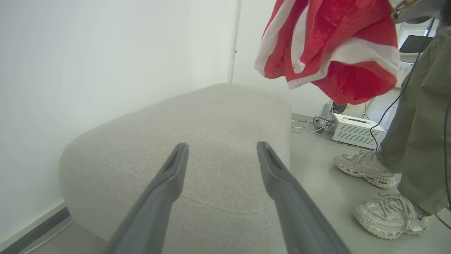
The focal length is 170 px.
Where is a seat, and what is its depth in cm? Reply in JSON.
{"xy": [197, 134], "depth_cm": 45.1}
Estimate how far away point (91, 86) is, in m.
0.57
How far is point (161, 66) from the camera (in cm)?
84.8
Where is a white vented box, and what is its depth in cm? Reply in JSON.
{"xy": [355, 130], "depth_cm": 121.7}
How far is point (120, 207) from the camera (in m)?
0.34
